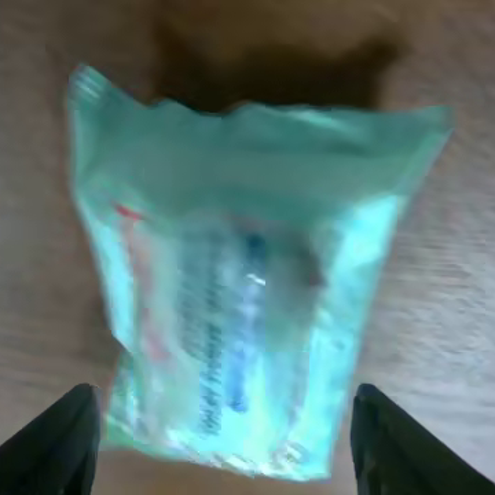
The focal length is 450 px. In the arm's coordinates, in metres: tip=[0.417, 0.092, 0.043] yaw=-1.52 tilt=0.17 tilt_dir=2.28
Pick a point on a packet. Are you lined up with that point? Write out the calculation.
Packet: at (242, 303)
Going straight down, the gripper lands at: (222, 377)
Gap right in the picture ≈ 0.004 m
Gap up in the picture ≈ 0.020 m
Picture right, in the arm's axes = (cos(yaw), sin(yaw)) = (cos(-1.52), sin(-1.52)) = (0.051, -0.999)
Picture up, in the arm's axes = (-sin(yaw), cos(yaw)) = (0.999, 0.051)
Move = gap right × picture right + gap up × picture up = 0.004 × (0.051, -0.999) + 0.020 × (0.999, 0.051) = (0.020, -0.003) m
Goal = tip + move = (0.417, 0.092) + (0.020, -0.003) = (0.437, 0.089) m
Length of the move = √(0.020² + (-0.003)²) = 0.02022 m
Lined up (within 0.02 m)? 0.02022 ≥ 0.02, so no
